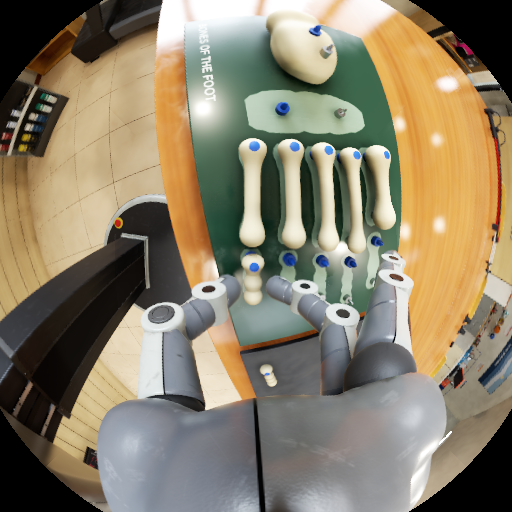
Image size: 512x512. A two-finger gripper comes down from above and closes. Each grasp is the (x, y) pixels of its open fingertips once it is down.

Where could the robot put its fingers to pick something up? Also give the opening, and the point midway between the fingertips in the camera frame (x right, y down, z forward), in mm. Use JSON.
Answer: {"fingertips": [[230, 193], [271, 193]], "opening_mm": 34, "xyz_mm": [-4, -53, 145]}

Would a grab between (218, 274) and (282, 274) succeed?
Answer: Yes

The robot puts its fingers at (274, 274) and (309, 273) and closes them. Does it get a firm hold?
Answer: No

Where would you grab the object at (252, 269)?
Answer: [[231, 275], [270, 273]]

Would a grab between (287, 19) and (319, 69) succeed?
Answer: No

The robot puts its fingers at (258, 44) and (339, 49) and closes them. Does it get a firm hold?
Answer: Yes

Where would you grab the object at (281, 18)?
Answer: [[260, 39], [338, 48]]

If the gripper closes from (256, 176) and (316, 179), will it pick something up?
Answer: No

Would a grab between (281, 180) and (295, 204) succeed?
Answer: No

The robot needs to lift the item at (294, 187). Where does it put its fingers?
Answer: [[269, 193], [306, 192]]

